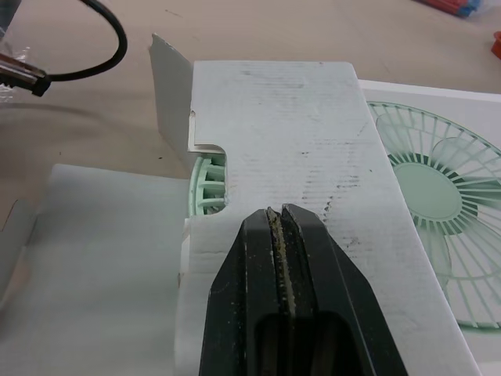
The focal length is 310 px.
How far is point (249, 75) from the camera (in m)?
0.15
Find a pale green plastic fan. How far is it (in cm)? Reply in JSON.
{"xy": [209, 178], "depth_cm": 11.8}
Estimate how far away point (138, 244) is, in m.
0.17
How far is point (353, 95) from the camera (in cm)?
14.8
